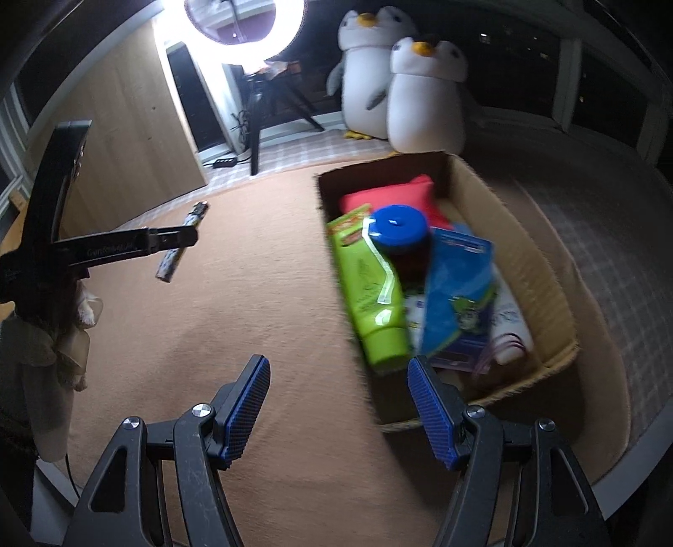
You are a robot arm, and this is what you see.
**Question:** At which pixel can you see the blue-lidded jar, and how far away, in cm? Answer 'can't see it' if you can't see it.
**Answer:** column 400, row 229, 19.1 centimeters

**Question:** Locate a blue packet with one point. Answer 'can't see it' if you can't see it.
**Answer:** column 457, row 290

